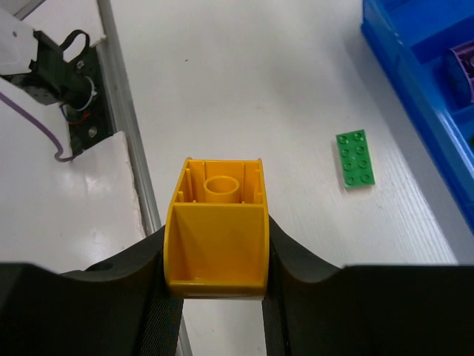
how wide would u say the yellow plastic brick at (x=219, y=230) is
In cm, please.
I'd estimate 3.4 cm.

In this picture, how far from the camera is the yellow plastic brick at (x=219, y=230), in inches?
Maybe 3.8 in.

